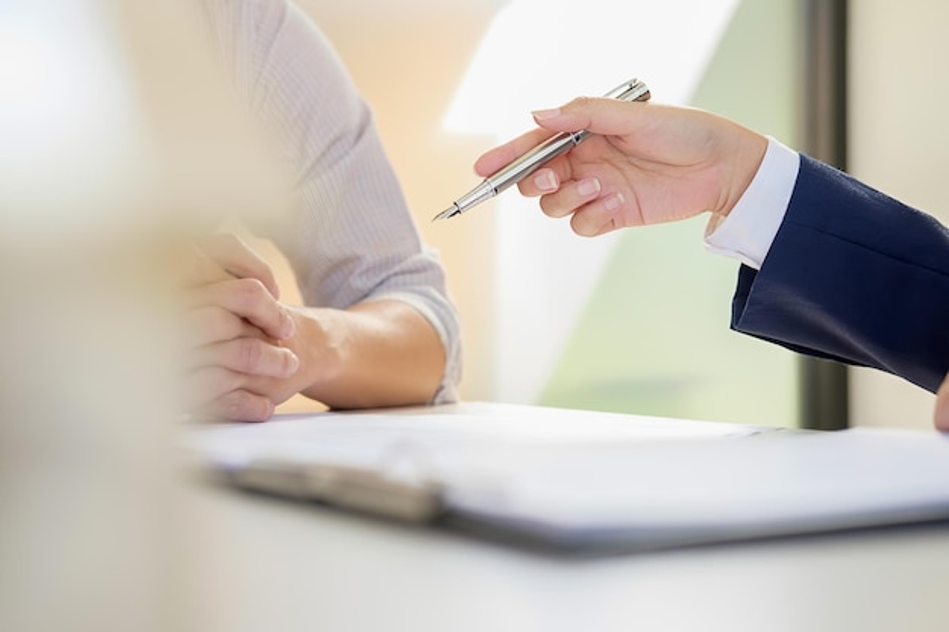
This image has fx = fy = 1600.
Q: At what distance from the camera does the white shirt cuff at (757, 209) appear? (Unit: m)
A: 0.853 m, roughly.
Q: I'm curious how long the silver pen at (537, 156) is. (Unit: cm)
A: Approximately 13.8 cm.
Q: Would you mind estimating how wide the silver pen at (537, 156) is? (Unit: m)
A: 0.010 m wide.
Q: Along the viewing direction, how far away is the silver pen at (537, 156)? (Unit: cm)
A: It's about 87.9 cm away.
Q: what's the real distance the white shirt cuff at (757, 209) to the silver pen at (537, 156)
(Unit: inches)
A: Roughly 4.8 in in a straight line.
